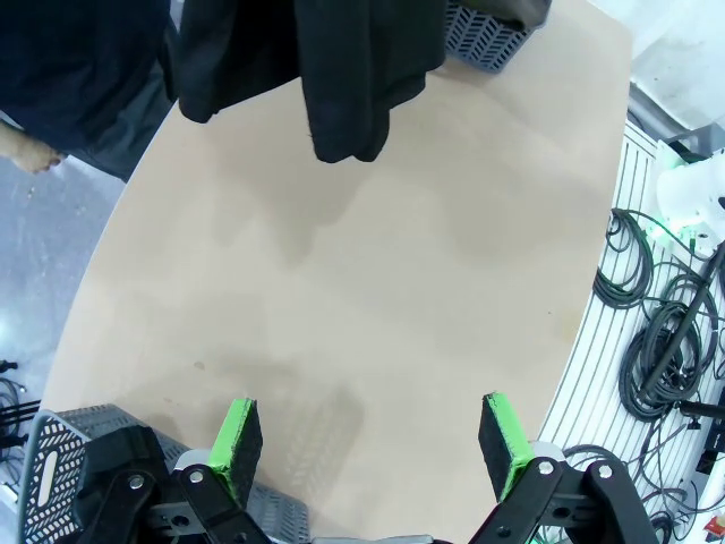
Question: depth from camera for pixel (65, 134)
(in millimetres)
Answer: 467 mm or so.

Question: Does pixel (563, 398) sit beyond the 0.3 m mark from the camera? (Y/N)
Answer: Y

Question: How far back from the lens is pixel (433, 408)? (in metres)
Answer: Estimated at 0.450 m.

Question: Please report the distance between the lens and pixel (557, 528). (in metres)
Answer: 0.574 m, roughly.

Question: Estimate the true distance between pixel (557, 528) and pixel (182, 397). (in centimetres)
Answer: Somewhere around 65.5 cm.

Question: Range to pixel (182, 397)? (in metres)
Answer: 0.426 m, roughly.

